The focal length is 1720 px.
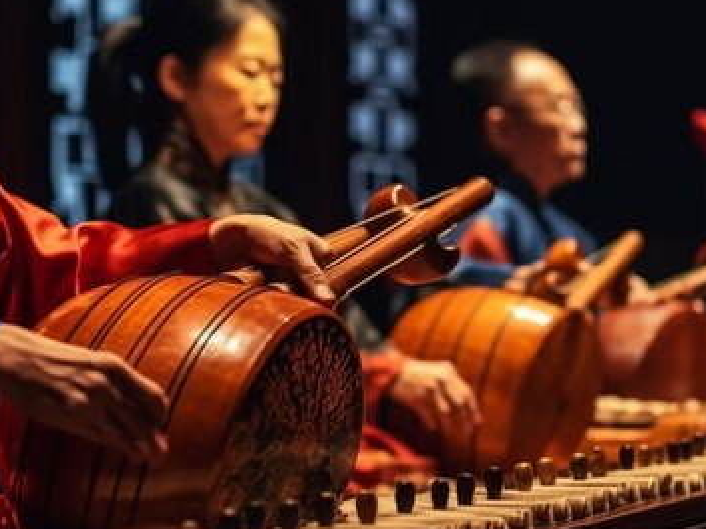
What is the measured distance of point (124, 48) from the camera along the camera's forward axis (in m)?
4.27

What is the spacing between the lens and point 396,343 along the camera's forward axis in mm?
4058

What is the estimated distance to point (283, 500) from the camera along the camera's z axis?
2.27 meters

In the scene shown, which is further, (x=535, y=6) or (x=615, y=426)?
(x=535, y=6)

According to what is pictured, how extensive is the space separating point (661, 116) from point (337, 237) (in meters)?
4.16

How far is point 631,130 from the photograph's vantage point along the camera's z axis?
672 cm

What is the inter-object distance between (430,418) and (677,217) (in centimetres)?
329

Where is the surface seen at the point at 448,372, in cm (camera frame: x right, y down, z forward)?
(21, 24, 379)

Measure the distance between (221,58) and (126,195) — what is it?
0.41 m

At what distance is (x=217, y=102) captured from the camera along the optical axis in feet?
13.6

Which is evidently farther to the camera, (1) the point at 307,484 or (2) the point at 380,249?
(2) the point at 380,249

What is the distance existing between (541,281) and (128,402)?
7.00ft

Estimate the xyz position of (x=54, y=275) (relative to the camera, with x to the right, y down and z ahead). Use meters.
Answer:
(-0.49, 0.02, 2.82)

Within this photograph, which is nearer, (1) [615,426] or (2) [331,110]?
(1) [615,426]

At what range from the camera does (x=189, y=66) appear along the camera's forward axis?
416 centimetres

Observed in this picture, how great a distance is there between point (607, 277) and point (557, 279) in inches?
7.0

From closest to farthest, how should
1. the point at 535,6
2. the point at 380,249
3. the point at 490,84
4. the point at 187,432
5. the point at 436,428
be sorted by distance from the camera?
the point at 187,432, the point at 380,249, the point at 436,428, the point at 490,84, the point at 535,6

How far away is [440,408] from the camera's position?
148 inches

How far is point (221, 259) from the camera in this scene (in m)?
2.75

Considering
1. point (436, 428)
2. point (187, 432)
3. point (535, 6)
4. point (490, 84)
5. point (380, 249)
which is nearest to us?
point (187, 432)

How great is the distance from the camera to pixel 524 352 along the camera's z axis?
370 centimetres

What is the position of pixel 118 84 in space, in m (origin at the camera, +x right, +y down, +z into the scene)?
(-0.58, -0.45, 4.25)

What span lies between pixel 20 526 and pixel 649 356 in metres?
2.65
